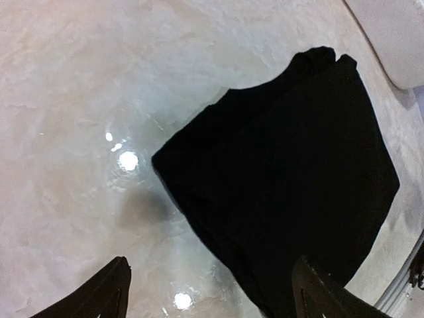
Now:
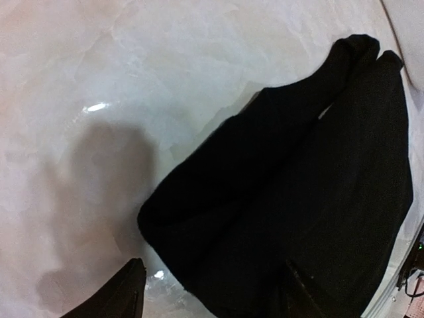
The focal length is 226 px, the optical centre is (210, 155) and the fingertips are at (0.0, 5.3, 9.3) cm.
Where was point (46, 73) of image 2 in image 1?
[104, 83]
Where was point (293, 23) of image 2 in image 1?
[256, 48]
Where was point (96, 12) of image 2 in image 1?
[130, 51]
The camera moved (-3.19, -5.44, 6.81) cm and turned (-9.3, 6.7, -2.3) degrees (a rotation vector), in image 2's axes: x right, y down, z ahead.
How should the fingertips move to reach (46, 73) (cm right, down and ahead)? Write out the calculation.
In image 1: (104, 83)
Lens distortion: noticeable, but triangulation still works here
Without the rotation = (104, 83) rotated by (9.3, -6.7, 2.3) degrees = (64, 28)
Shift in y = 28 - 73 = -45 px
Pixels from centre = 28 - 155 = -127 px
Depth = (focal length * move down - pixels from centre * move ahead) / shift = (226 * (-5.44) - (-127) * 6.81) / (-45) = (-1229.44 - (-864.87)) / (-45) = -364.57 / (-45) = 8.1 cm
Right of the camera ~ -7.6 cm
Down from the camera ~ -3.8 cm
From the fingertips = (right, down, depth) - fingertips = (-7.6, -3.8, 8.1) - (0.0, 5.3, 9.3) = (-7.6, -9.1, -1.2) cm
Between the fingers? no
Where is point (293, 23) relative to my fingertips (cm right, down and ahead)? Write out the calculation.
In image 1: (256, 48)
Lens distortion: too large to triangulate
Estimated depth ~ 14.3 cm
Right of the camera ~ 6.3 cm
Down from the camera ~ -10.0 cm
From the fingertips = (right, down, depth) - fingertips = (6.3, -10.0, 14.3) - (0.0, 5.3, 9.3) = (6.3, -15.3, 5.0) cm
Between the fingers? no
